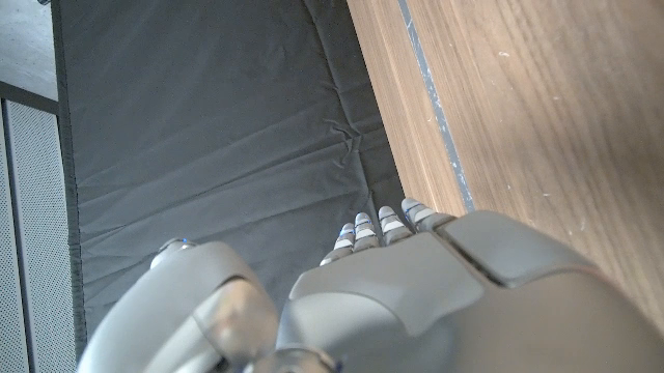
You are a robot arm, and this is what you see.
Would you say pixel 236,224 is behind pixel 84,160, depth-wise, from the camera's view?
(1) No
(2) Yes

1

How far is pixel 97,257 from me, looking through this camera?
(1) 1069 millimetres
(2) 1976 millimetres
(3) 578 millimetres

3

Which is further into the scene, pixel 324,134 or pixel 385,41?
(1) pixel 324,134
(2) pixel 385,41

1

Is pixel 99,171 nearer than 1300 millimetres to the camera or not?
(1) No
(2) Yes

2

Pixel 385,41 is how far from pixel 236,224?
(1) 840 millimetres
(2) 448 millimetres
(3) 127 millimetres
(4) 238 millimetres

2

Guess how far pixel 93,204 is from the lens.
(1) 601 millimetres
(2) 1169 millimetres
(3) 4425 millimetres
(4) 2274 millimetres

1

